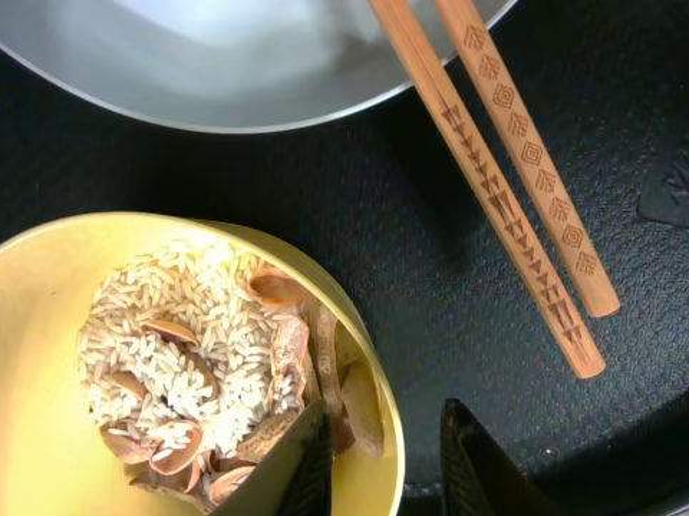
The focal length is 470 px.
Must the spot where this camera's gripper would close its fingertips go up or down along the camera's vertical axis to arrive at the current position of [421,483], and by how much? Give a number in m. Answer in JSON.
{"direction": "down", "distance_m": 0.051}

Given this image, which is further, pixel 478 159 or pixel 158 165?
pixel 158 165

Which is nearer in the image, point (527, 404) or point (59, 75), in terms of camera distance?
point (59, 75)

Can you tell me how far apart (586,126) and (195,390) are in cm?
14.0

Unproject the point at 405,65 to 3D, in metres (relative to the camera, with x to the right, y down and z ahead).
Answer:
(0.015, -0.046, 0.109)

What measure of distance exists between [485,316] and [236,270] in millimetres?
81

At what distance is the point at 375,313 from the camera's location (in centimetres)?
15.5

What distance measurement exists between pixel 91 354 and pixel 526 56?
16.3cm

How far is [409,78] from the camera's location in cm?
11.3

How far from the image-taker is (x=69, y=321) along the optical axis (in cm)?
15.6

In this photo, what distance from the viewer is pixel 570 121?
0.13 metres

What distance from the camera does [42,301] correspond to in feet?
0.47

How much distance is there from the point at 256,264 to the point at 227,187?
2.6 cm

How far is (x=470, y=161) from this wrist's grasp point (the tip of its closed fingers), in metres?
0.06

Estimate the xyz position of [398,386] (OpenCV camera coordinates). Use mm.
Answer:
(19, 45, 161)

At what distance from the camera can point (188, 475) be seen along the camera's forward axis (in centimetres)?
15.3

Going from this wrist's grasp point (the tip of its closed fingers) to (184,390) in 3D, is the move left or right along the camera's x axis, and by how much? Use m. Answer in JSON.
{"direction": "left", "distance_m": 0.056}

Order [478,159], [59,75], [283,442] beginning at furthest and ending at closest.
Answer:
[59,75]
[478,159]
[283,442]

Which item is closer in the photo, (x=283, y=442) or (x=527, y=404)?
(x=283, y=442)

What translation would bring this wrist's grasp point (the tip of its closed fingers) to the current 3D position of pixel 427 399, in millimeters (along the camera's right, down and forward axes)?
(21, 16, 66)

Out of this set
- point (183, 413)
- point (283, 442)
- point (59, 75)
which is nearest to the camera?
point (283, 442)

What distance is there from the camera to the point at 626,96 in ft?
0.41

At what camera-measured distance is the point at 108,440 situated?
15.9 centimetres

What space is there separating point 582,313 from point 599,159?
0.160 ft

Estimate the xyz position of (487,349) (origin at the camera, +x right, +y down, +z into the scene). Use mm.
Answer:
(48, 31, 153)

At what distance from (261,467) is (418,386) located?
0.330 ft

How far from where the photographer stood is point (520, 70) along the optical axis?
0.419 feet
